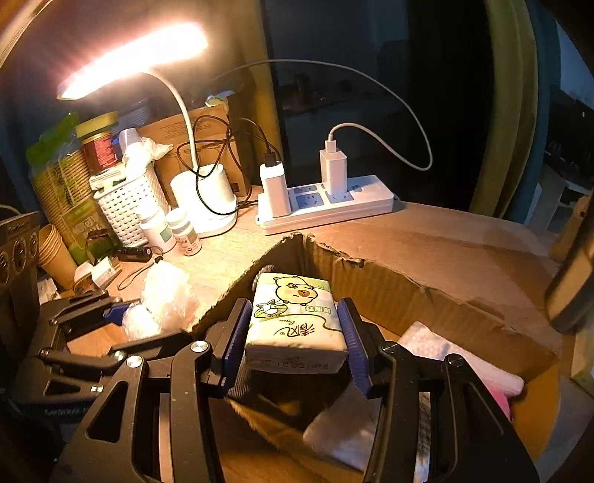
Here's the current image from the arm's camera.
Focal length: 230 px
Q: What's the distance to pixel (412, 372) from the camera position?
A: 0.059 m
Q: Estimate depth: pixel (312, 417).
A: 0.137 m
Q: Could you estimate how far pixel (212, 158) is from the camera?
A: 0.331 m
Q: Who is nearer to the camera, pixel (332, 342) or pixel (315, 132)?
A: pixel (332, 342)
